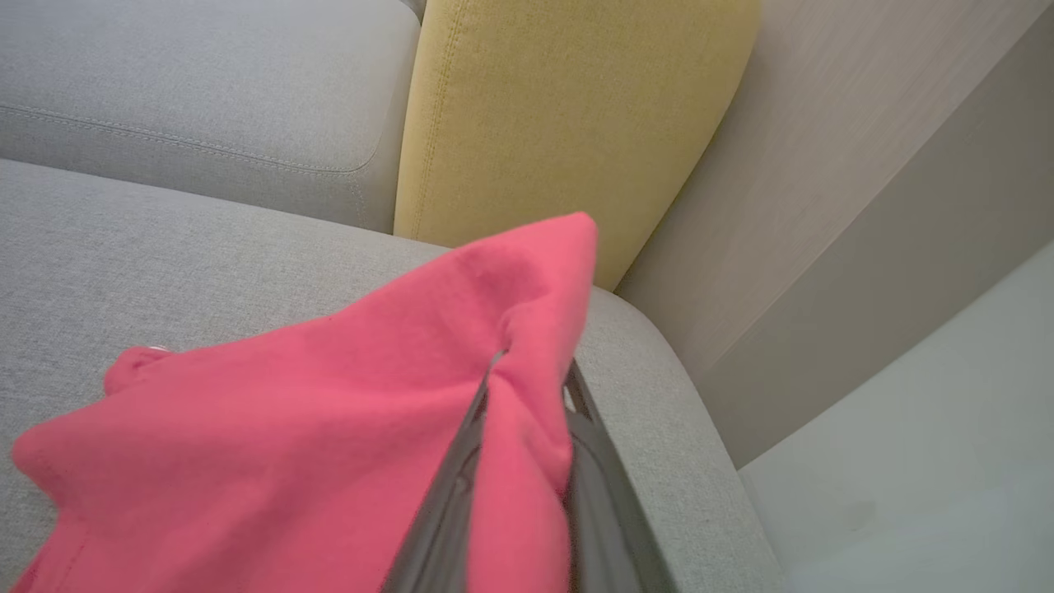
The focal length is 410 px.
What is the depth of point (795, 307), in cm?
36.3
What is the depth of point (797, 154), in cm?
36.1
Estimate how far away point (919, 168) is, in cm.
27.7
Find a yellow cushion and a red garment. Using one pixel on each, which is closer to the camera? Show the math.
Yellow cushion: pixel (572, 91), depth ≈ 36.3 cm
Red garment: pixel (235, 478), depth ≈ 13.3 cm
Depths: 13.3 < 36.3
Closer: red garment
